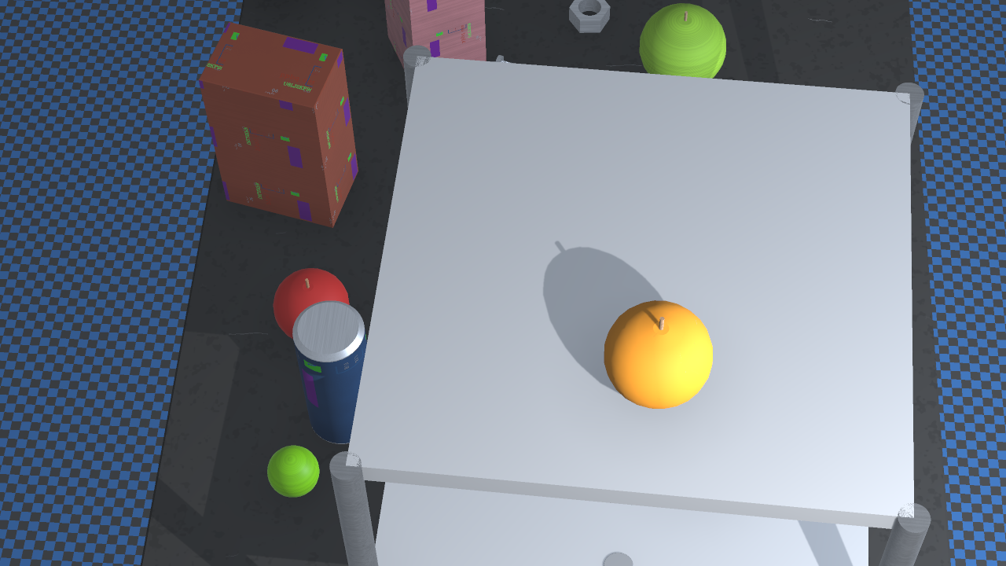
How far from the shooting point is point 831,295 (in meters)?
1.124

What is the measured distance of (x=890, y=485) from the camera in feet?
3.459

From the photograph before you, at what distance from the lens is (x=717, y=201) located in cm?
116.3

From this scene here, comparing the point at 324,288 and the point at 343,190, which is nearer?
the point at 324,288

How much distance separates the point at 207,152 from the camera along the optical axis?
2.445 meters

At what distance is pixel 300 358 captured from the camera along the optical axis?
138.7 cm

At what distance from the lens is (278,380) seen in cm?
151.3

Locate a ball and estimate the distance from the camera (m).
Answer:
(293, 471), 1.426 m

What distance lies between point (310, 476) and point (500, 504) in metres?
0.239

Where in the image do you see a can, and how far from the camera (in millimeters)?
(330, 365), 1376 millimeters

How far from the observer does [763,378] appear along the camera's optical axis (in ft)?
3.586

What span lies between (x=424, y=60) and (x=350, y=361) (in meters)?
0.261

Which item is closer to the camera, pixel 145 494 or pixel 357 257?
pixel 357 257

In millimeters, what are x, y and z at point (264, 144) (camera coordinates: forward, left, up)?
(1521, 193, 112)

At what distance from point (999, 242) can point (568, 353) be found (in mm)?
1378

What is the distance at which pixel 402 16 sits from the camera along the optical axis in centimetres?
161.6

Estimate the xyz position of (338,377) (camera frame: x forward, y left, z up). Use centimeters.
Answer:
(139.1, 12.2, -7.0)

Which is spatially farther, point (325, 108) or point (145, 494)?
point (145, 494)

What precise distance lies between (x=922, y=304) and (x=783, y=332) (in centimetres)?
47.0
